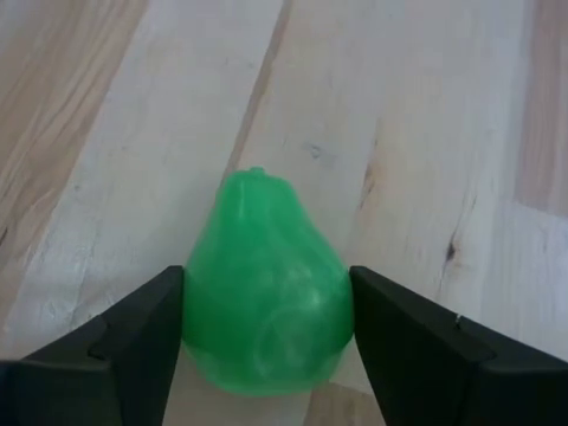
Prompt: I'm wondering whether the green pear at [265, 290] is less wide than 90 millimetres. Return a boolean.
Response: true

